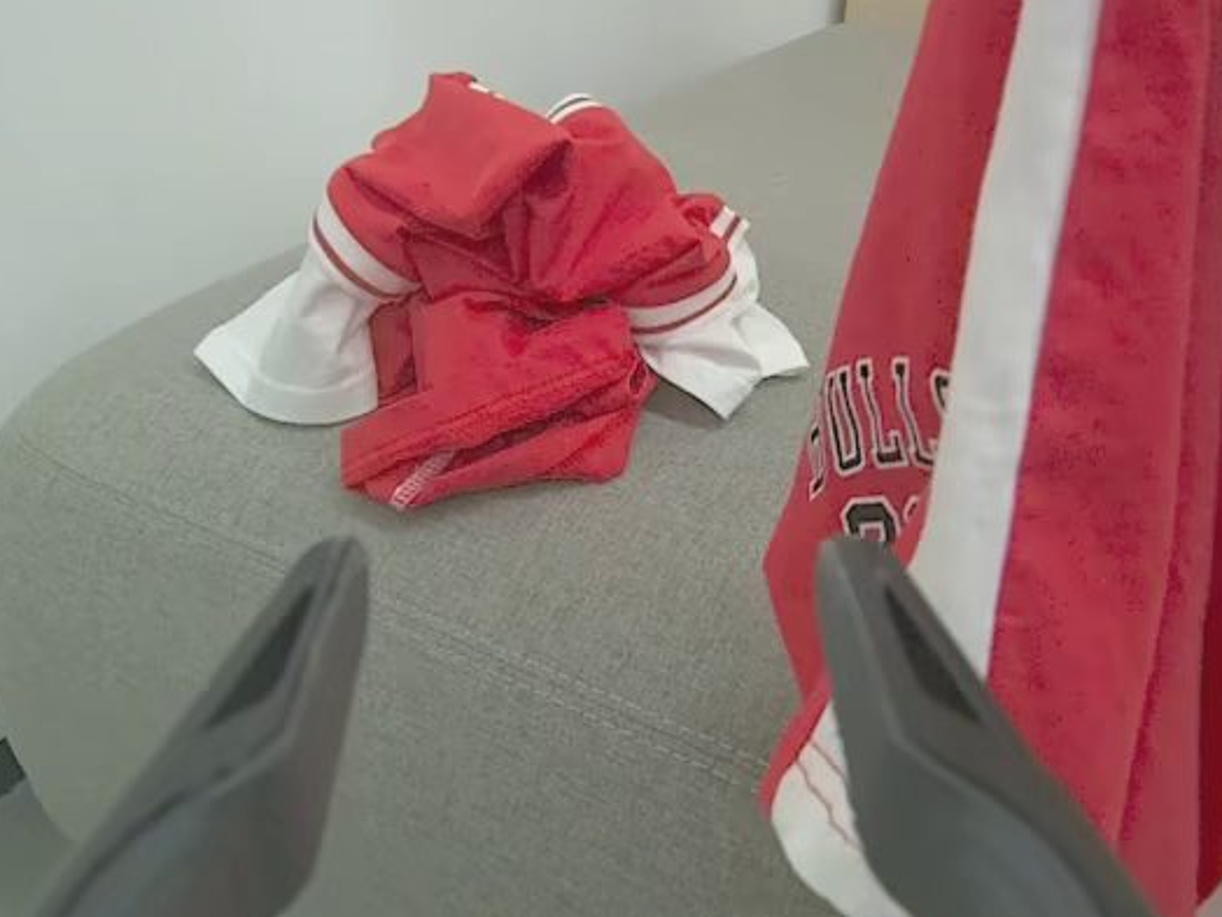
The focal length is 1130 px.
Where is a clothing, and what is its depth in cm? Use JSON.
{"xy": [516, 278], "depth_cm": 43.5}
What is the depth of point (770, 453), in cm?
44.7
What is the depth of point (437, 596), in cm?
40.9
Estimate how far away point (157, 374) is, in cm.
50.8
